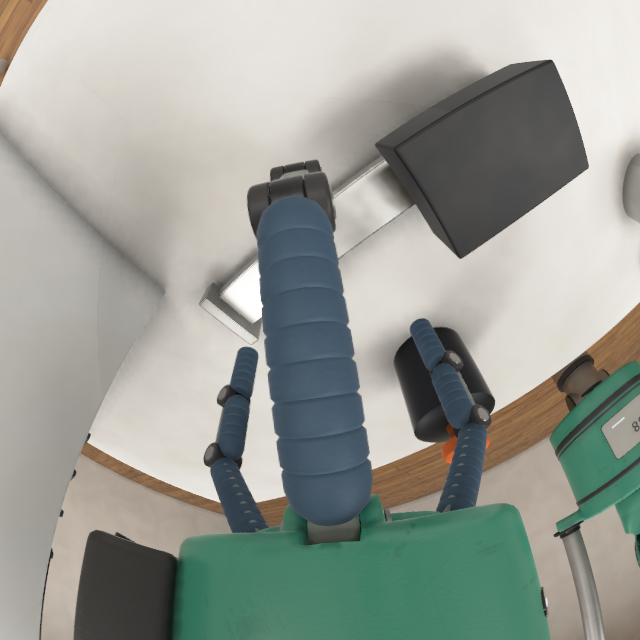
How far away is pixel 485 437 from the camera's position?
0.12 metres

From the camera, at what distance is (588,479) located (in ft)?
1.14

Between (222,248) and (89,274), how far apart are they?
4.80 inches

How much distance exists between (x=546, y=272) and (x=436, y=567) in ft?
1.16

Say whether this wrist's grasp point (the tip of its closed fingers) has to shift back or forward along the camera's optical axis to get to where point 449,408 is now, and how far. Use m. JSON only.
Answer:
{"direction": "back", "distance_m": 0.041}

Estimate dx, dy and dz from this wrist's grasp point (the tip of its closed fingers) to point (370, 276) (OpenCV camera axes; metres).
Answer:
(0.043, -0.026, 0.081)

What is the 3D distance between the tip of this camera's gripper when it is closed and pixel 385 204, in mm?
91

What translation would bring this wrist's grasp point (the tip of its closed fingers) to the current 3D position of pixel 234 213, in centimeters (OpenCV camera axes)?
(-7.3, -7.3, 3.8)

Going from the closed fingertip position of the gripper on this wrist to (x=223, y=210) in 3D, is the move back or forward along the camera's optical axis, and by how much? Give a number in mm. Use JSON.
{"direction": "forward", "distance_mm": 35}

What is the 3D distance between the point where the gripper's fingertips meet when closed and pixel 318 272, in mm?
128

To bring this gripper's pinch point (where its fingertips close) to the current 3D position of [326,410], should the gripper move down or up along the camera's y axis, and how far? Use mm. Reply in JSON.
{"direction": "down", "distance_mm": 27}

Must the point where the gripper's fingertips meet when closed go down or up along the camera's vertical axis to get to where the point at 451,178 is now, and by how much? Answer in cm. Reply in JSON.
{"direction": "up", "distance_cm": 6.1}

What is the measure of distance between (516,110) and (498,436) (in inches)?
115.36

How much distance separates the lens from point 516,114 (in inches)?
3.92

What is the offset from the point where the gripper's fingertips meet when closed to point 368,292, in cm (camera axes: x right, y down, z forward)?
(4.3, -1.2, 9.2)

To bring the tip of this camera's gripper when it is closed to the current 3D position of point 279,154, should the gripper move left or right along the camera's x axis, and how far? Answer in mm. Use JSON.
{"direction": "left", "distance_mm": 34}

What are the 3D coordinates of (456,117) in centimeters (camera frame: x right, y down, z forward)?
(6.9, -10.2, 10.5)

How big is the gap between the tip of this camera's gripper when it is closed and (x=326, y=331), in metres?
0.13

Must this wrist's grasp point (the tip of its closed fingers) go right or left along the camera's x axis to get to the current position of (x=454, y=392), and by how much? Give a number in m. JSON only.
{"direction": "right", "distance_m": 0.069}

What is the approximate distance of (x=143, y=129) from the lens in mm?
159
